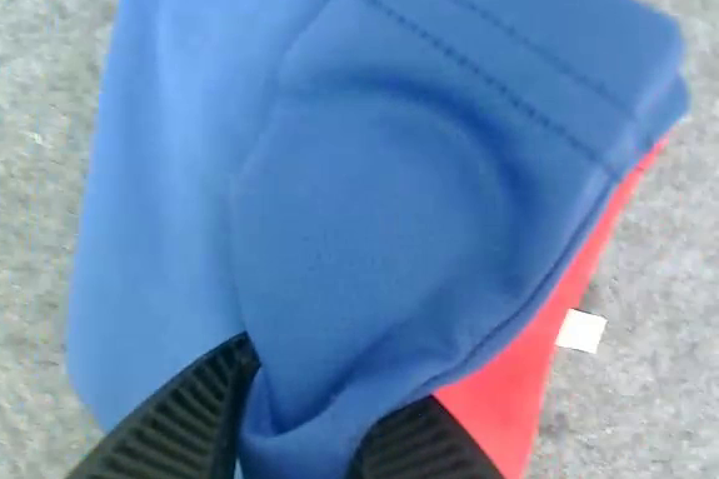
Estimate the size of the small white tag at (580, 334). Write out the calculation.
Physical size ≈ 1.6 cm
Opposite edges: (577, 349), (586, 312)
Size in pixels = sqrt((586 - 577)^2 + (349 - 312)^2) = 38 px
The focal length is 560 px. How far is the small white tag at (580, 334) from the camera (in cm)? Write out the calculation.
Depth = focal length * physical size / size in pixels = 560 * 1.6 / 38 = 23.6 cm
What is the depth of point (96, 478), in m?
0.083
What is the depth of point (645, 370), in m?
0.236
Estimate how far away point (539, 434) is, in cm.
23.8
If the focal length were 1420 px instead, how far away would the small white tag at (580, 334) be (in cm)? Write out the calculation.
Depth = focal length * physical size / size in pixels = 1420 * 1.6 / 38 = 59.8 cm
